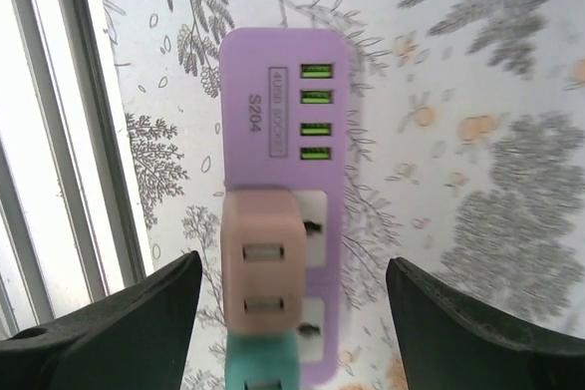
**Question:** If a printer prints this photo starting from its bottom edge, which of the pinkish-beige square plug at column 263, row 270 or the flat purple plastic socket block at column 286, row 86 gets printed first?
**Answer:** The pinkish-beige square plug

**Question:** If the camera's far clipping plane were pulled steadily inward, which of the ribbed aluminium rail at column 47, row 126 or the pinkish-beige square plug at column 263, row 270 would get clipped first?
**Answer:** The ribbed aluminium rail

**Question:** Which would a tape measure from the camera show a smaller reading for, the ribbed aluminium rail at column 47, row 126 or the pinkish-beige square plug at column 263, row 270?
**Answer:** The pinkish-beige square plug

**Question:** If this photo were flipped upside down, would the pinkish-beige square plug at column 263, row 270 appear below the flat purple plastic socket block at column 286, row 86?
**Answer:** No

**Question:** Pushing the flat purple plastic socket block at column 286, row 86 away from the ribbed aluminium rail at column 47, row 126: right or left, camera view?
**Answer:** Right

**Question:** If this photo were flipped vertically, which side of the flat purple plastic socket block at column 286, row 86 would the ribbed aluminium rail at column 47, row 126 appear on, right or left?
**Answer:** Left

